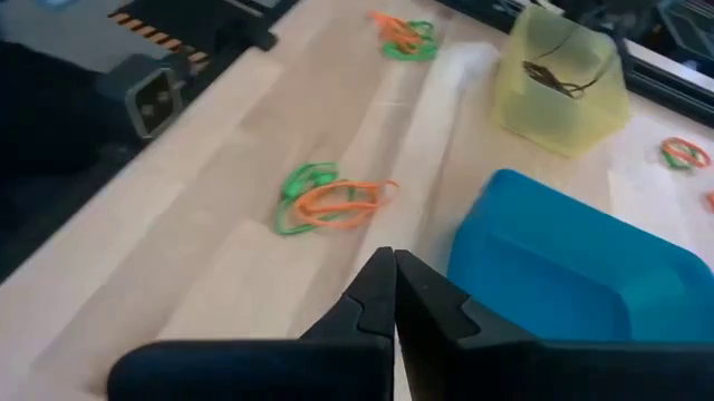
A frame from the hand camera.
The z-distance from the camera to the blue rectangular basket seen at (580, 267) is 325 mm.
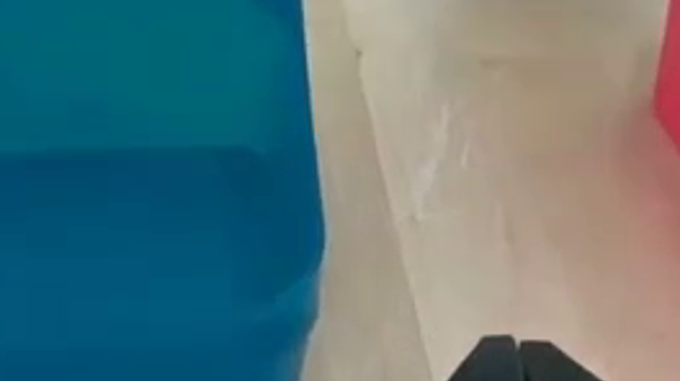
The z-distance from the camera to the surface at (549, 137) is 287 mm.
